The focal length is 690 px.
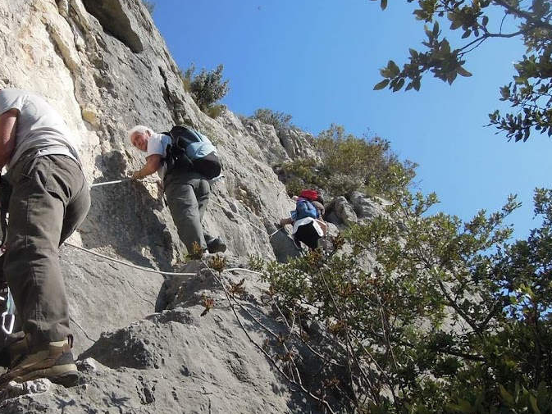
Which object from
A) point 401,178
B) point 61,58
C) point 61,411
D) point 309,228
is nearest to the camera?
point 61,411

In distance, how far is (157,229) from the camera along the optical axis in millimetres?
7382

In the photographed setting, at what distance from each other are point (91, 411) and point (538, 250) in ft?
15.2

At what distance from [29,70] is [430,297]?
461cm

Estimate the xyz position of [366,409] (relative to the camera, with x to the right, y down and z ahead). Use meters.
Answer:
(0.49, 1.12, 3.94)

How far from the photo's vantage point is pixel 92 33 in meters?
8.79

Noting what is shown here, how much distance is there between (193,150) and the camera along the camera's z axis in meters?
7.29

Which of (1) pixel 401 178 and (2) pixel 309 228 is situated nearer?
(1) pixel 401 178

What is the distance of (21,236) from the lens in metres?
3.61

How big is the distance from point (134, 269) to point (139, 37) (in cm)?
510

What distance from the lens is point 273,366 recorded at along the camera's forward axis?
14.0 ft

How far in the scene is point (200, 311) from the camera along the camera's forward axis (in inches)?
171

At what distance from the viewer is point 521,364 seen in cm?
395

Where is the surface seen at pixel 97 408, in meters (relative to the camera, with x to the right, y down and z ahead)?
(-0.76, 0.86, 2.90)

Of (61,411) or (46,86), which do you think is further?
(46,86)

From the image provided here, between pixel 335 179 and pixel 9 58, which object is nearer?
pixel 9 58

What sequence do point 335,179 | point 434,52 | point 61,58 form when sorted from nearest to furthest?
point 434,52, point 61,58, point 335,179

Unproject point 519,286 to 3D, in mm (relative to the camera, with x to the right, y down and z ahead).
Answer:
(1379, 454, 4144)

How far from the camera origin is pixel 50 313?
3.38 metres

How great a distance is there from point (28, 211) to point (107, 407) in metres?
1.30

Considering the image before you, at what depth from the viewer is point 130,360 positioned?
361 centimetres

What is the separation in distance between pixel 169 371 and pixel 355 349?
4.94 ft

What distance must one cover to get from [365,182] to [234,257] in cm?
958
